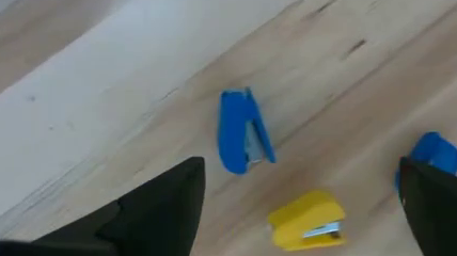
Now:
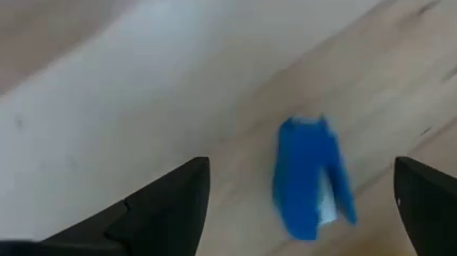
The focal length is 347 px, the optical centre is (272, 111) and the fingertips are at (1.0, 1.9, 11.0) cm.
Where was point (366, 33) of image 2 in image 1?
[280, 27]
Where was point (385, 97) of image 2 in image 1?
[297, 73]
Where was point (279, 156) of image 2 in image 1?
[220, 117]
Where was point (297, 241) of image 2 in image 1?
[231, 174]
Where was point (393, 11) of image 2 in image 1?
[299, 10]
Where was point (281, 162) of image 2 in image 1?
[218, 120]
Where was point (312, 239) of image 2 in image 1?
[243, 173]
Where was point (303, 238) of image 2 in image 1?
[236, 172]
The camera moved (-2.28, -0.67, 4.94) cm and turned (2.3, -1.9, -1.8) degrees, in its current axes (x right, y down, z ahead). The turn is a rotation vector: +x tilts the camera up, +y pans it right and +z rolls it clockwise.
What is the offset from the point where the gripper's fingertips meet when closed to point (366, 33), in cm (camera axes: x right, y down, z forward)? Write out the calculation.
In image 1: (280, 27)
Lens distortion: small
Without the rotation = (280, 27) rotated by (-2.3, 1.9, 1.8) degrees = (294, 42)
Parallax in x = 294 - 366 = -72 px
Pixels from centre = 294 - 272 = 22 px
Depth = (focal length * move right - pixels from centre * move ahead) / parallax = (347 * (-2.28) - 22 * 4.94) / (-72) = (-791.16 - 108.68) / (-72) = -899.84 / (-72) = 12.5 cm
Right of the camera = (x - centre x) * depth / focal length = (366 - 272) * 12.5 / 347 = 3.4 cm
Down from the camera = (y - centre y) * depth / focal length = (33 - 111) * 12.5 / 347 = -2.8 cm
From the fingertips = (right, down, depth) - fingertips = (3.4, -2.8, 12.5) - (1.0, 1.9, 11.0) = (2.4, -4.7, 1.5) cm
Would the fingertips close on that exact spot? no
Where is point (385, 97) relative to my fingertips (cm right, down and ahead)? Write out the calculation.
In image 1: (297, 73)
Lens distortion: small
Without the rotation = (297, 73) rotated by (-2.3, 1.9, 1.8) degrees = (309, 88)
Parallax in x = 309 - 385 = -76 px
Pixels from centre = 309 - 272 = 37 px
Depth = (focal length * move right - pixels from centre * move ahead) / parallax = (347 * (-2.28) - 37 * 4.94) / (-76) = (-791.16 - 182.78) / (-76) = -973.94 / (-76) = 12.8 cm
Right of the camera = (x - centre x) * depth / focal length = (385 - 272) * 12.8 / 347 = 4.2 cm
Down from the camera = (y - centre y) * depth / focal length = (97 - 111) * 12.8 / 347 = -0.5 cm
From the fingertips = (right, down, depth) - fingertips = (4.2, -0.5, 12.8) - (1.0, 1.9, 11.0) = (3.2, -2.4, 1.8) cm
Would the fingertips close on that exact spot? no
